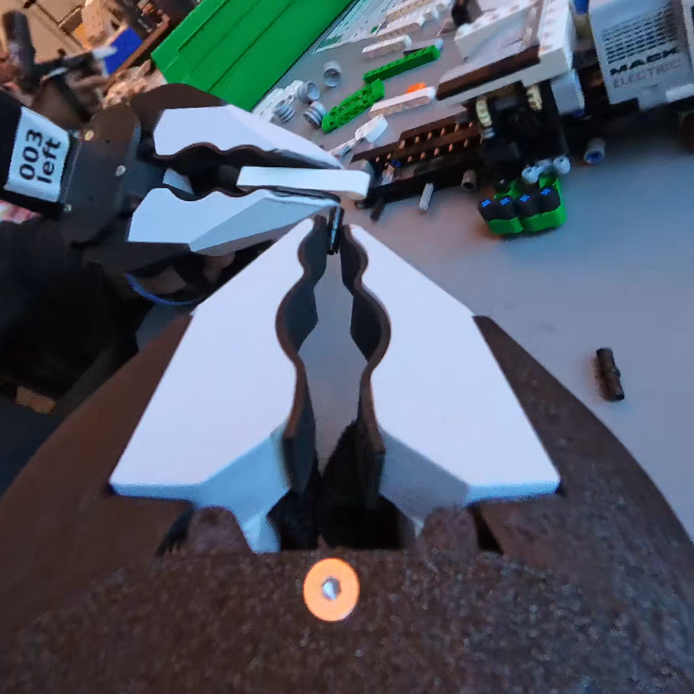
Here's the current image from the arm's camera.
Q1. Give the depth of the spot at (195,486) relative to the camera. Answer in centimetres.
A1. 6.8

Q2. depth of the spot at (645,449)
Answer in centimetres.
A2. 13.5

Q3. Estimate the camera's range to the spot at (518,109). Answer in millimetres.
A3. 166

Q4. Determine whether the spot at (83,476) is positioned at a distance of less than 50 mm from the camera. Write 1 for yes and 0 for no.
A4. 0

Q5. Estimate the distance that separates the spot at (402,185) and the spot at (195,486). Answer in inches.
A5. 8.5

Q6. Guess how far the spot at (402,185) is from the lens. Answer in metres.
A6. 0.244

